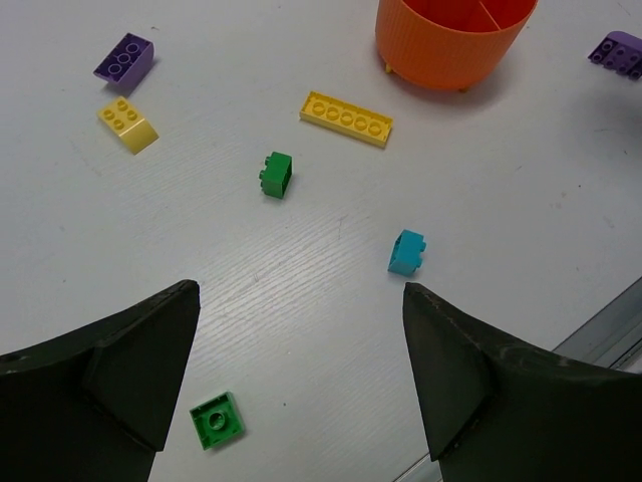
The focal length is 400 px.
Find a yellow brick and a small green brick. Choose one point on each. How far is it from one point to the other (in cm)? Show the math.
Yellow brick: at (353, 121), depth ≈ 42.0 cm
Small green brick: at (217, 421), depth ≈ 30.9 cm
Difference across the image ≈ 29.6 cm
Depth difference = 42.0 - 30.9 = 11.1 cm
Straight-line distance = sqrt(difference across the image^2 + depth difference^2) = sqrt(29.6^2 + 11.1^2) = 31.6 cm
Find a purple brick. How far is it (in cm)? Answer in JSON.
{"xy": [127, 62], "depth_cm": 41.2}
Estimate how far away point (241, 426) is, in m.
0.306
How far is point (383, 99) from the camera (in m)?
0.441
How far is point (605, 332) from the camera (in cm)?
36.3
